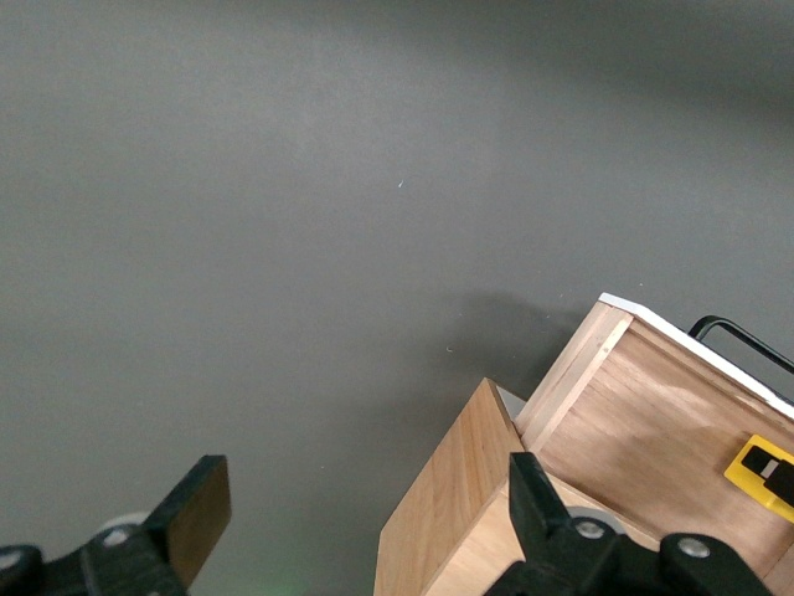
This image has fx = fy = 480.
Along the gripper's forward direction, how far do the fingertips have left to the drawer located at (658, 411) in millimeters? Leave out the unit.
288
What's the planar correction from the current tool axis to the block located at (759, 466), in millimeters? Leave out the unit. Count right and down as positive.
(339, 111)
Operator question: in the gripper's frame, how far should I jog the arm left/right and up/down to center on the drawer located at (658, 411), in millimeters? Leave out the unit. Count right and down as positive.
(256, 67)
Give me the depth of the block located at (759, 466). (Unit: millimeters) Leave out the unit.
437
